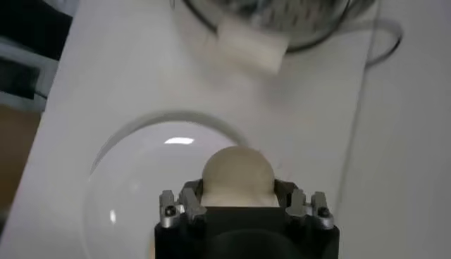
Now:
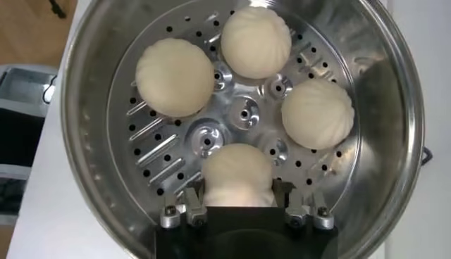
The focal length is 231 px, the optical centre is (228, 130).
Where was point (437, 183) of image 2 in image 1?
[401, 89]
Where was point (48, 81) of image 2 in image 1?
out of view
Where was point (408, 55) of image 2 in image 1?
out of view
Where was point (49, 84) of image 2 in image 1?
out of view
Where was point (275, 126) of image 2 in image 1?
out of view
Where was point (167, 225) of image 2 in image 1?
on the gripper
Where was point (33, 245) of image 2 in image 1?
[79, 64]
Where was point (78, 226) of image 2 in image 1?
[115, 58]
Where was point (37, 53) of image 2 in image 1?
out of view
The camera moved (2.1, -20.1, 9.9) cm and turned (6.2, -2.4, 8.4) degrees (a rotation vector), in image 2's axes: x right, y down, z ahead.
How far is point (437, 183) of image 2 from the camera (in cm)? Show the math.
Same point in image 1: (401, 89)
Lens distortion: small
Corrected for the turn = (401, 89) rotated by (-6.2, 2.4, -8.4) degrees = (407, 88)
Shift in y = 88 - 183 = -95 px
Pixels from centre = 88 - 130 = -42 px
Depth = (focal length * move down - pixels from centre * move ahead) / shift = (231 * (-20.1) - (-42) * 9.9) / (-95) = (-4643.1 - (-415.8)) / (-95) = -4227.3 / (-95) = 44.5 cm
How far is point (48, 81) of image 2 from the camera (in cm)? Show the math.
Same point in image 1: out of view, so can't triangulate
Estimated depth ≈ 89.9 cm
